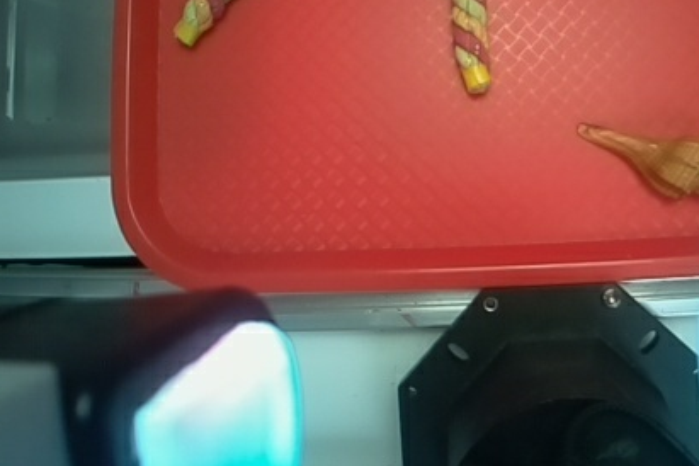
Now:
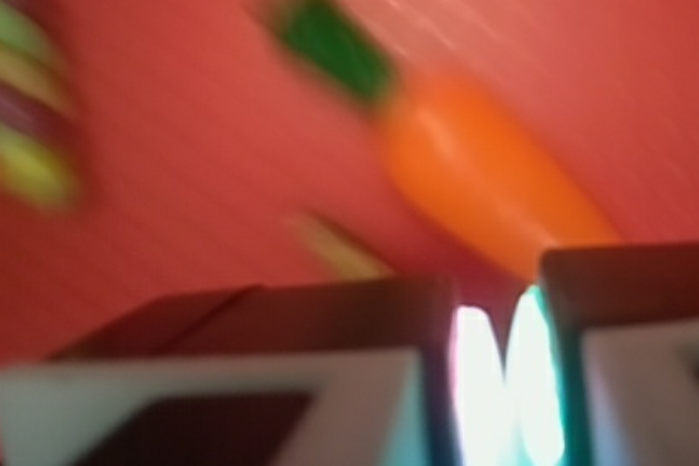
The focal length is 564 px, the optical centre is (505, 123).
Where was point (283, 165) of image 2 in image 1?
[558, 75]
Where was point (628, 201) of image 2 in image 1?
out of view
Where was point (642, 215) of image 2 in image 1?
out of view
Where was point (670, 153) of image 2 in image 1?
out of view
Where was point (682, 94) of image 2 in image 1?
out of view
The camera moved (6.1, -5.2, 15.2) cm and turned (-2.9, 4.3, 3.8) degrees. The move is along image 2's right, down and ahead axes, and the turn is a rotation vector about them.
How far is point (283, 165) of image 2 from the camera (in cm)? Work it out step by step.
Same point in image 1: (558, 75)
Lens distortion: small
With the camera's turn undone = (558, 75) rotated by (2.9, -4.3, -3.8) degrees = (511, 44)
Disparity in x = 511 - 283 = 228 px
Pixels from centre = 511 - 505 = 6 px
Depth = (focal length * move right - pixels from centre * move ahead) / disparity = (564 * 6.1 - 6 * 15.2) / 228 = (3440.4 - 91.2) / 228 = 3349.2 / 228 = 14.7 cm
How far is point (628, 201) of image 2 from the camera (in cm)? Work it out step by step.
Same point in image 1: out of view, so can't triangulate
Depth by eye ≈ 15.1 cm
